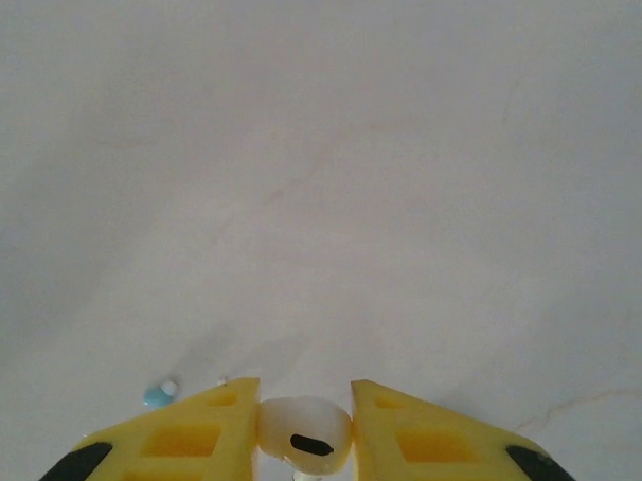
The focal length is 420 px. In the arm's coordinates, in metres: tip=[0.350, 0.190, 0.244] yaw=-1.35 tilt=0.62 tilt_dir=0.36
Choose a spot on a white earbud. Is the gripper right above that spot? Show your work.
White earbud: pixel (305, 426)
Where the gripper would land: (306, 399)
Error right in the image ≈ 0.000 m
Error up in the image ≈ -0.003 m
Image right, in the arm's axes = (cos(yaw), sin(yaw)) = (cos(-1.35), sin(-1.35)) = (0.219, -0.976)
Image up, in the arm's axes = (-sin(yaw), cos(yaw)) = (0.976, 0.219)
Move = error right × image right + error up × image up = 0.000 × (0.219, -0.976) + (-0.003) × (0.976, 0.219) = (-0.003, -0.001) m
New position = tip + move = (0.350, 0.190) + (-0.003, -0.001) = (0.347, 0.189) m
Distance to move = √((-0.003)² + (-0.001)²) = 0.003 m
Lined up (within 0.02 m)? 0.003 < 0.02, so yes
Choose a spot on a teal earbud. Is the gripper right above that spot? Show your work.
Teal earbud: pixel (158, 395)
Where the gripper would land: (306, 399)
Error right in the image ≈ -0.140 m
Error up in the image ≈ -0.047 m
Image right, in the arm's axes = (cos(yaw), sin(yaw)) = (cos(-1.35), sin(-1.35)) = (0.219, -0.976)
Image up, in the arm's axes = (-sin(yaw), cos(yaw)) = (0.976, 0.219)
Move = error right × image right + error up × image up = -0.140 × (0.219, -0.976) + (-0.047) × (0.976, 0.219) = (-0.077, 0.126) m
New position = tip + move = (0.350, 0.190) + (-0.077, 0.126) = (0.273, 0.316) m
Distance to move = √((-0.077)² + 0.126²) = 0.148 m
Lined up (within 0.02 m)? 0.148 ≥ 0.02, so no
